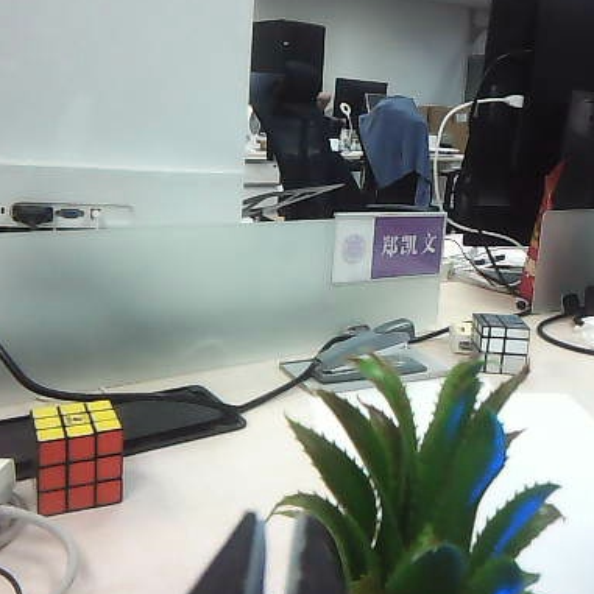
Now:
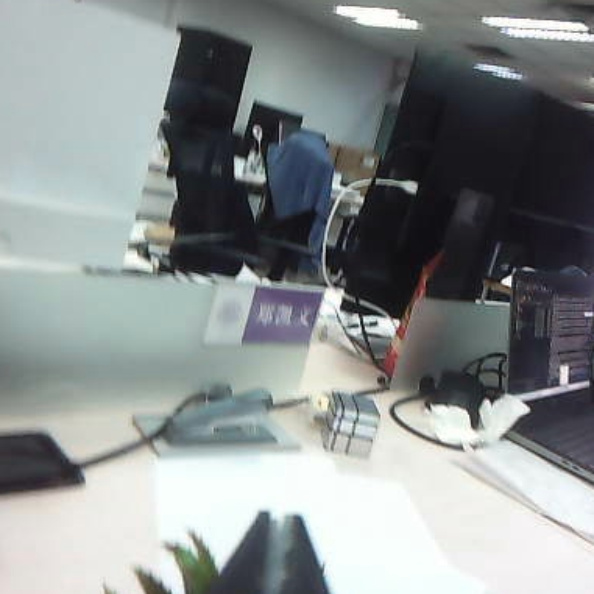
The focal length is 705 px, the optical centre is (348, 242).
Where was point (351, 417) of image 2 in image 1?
[499, 334]
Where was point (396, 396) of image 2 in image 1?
[541, 317]
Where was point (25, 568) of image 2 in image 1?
[203, 502]
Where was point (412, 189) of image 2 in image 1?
[518, 103]
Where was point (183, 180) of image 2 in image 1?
[283, 162]
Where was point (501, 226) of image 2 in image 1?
out of view
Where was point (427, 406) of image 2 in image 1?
[577, 321]
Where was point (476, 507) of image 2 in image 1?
out of view
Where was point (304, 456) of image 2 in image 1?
hidden
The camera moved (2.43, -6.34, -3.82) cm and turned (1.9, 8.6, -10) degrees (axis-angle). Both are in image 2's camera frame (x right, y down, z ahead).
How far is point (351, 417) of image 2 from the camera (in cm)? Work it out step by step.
Same point in image 1: (499, 334)
Lens distortion: small
Corrected for the turn = (499, 334) rotated by (-1.9, -8.6, 10) degrees = (372, 371)
Parallax in y = 371 − 417 = -46 px
Pixels from centre = 371 − 242 = 129 px
Depth = (focal length × move down − pixels from centre × move ahead) ÷ parallax = (705 × (-6.34) − 129 × (-3.82)) ÷ (-46) = (-4469.7 − (-492.78)) ÷ (-46) = -3976.92 ÷ (-46) = 86.5 cm
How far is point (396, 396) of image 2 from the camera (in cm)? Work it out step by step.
Same point in image 1: (541, 317)
Lens distortion: small
Corrected for the turn = (541, 317) rotated by (-1.9, -8.6, 10) degrees = (415, 361)
Parallax in y = 361 − 396 = -35 px
Pixels from centre = 361 − 242 = 119 px
Depth = (focal length × move down − pixels from centre × move ahead) ÷ parallax = (705 × (-6.34) − 119 × (-3.82)) ÷ (-35) = (-4469.7 − (-454.58)) ÷ (-35) = -4015.12 ÷ (-35) = 114.7 cm
